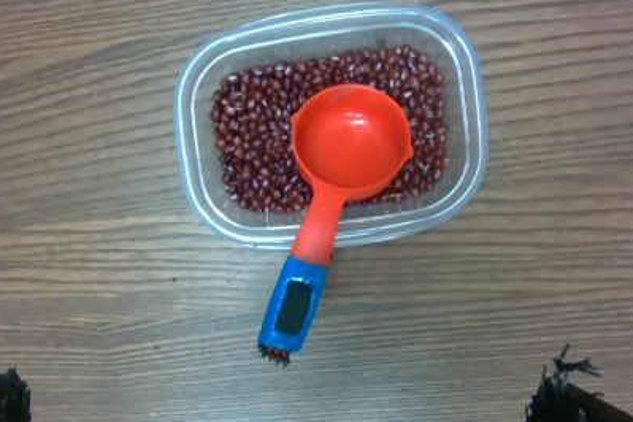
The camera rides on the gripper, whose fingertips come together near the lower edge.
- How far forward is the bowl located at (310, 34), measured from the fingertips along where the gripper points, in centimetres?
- 21.1 centimeters
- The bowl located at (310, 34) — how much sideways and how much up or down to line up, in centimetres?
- right 1.3 centimeters, then up 4.5 centimeters
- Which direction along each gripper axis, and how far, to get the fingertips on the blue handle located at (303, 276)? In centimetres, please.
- right 1.0 centimeters, then down 6.5 centimeters, then forward 15.0 centimeters
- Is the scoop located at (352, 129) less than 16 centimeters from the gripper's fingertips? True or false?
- false
